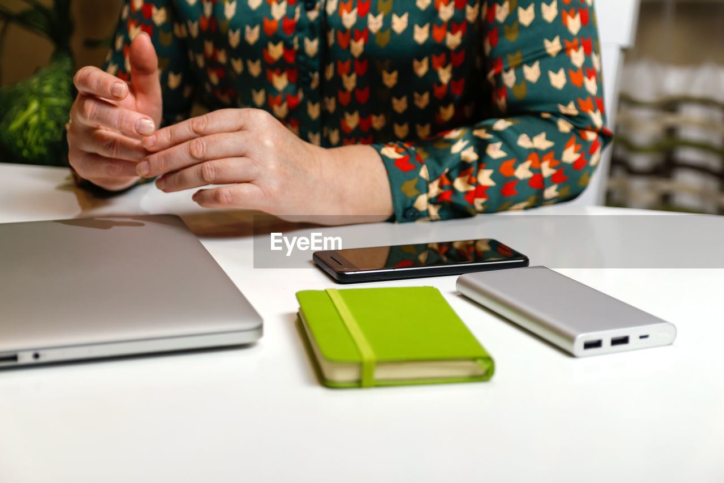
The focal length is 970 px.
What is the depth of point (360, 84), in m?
0.998
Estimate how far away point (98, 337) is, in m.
0.526
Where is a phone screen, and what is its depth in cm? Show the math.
Position in the image: (431, 255)
Opposite edges: (336, 252), (520, 253)
Apparent size = √((520 - 336)² + (253 - 252)²) = 184 px
Actual size ≈ 13.1 cm
Depth = focal length · actual size / apparent size = 970 · 13.1 / 184 = 69.1 cm
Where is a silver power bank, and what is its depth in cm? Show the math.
Position in the image: (565, 312)
Opposite edges: (459, 279), (672, 342)
Apparent size = √((672 - 459)² + (342 - 279)²) = 222 px
Actual size ≈ 13.0 cm
Depth = focal length · actual size / apparent size = 970 · 13.0 / 222 = 56.8 cm
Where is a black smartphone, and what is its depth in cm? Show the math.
Position in the image: (418, 260)
Opposite edges: (318, 265), (525, 256)
Apparent size = √((525 - 318)² + (265 - 256)²) = 207 px
Actual size ≈ 14.4 cm
Depth = focal length · actual size / apparent size = 970 · 14.4 / 207 = 67.5 cm
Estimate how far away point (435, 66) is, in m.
0.962
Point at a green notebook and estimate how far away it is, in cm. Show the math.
Position in the image: (388, 337)
Opposite edges: (298, 323), (489, 356)
Apparent size = √((489 - 298)² + (356 - 323)²) = 194 px
Actual size ≈ 10.5 cm
Depth = focal length · actual size / apparent size = 970 · 10.5 / 194 = 52.5 cm
